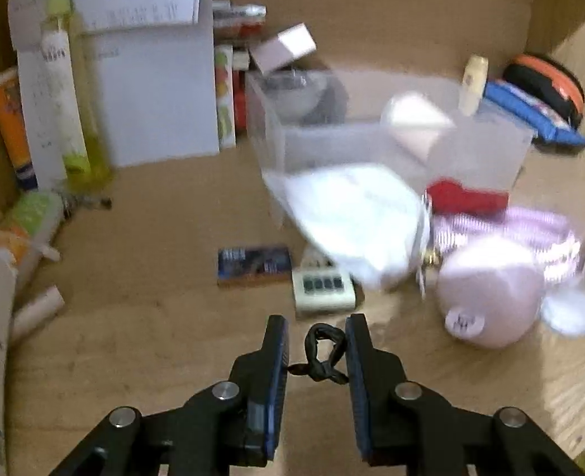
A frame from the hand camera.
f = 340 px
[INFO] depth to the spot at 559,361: 0.155 m
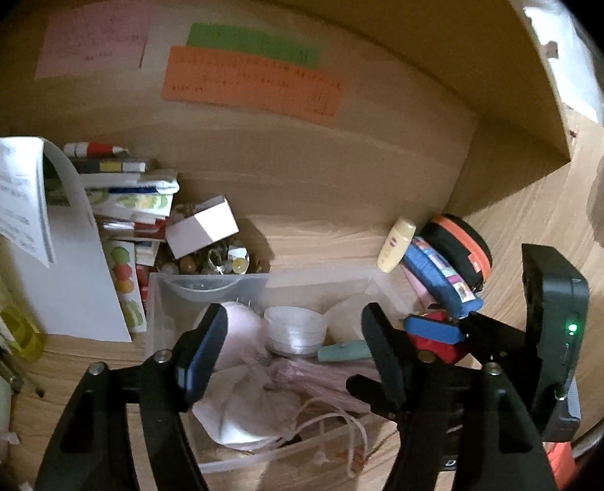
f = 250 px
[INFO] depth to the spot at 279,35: 0.191 m
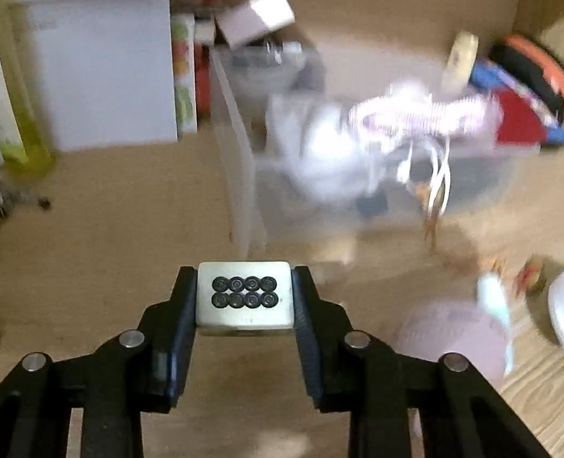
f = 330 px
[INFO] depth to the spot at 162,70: 0.230 m
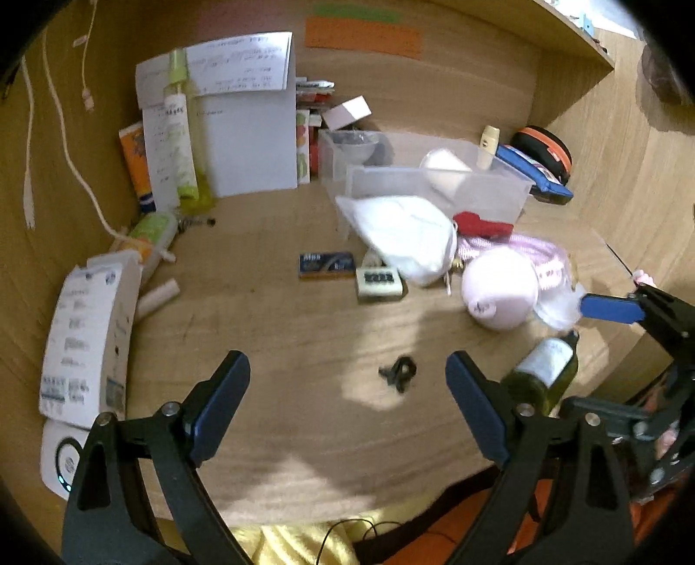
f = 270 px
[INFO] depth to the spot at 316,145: 0.339 m
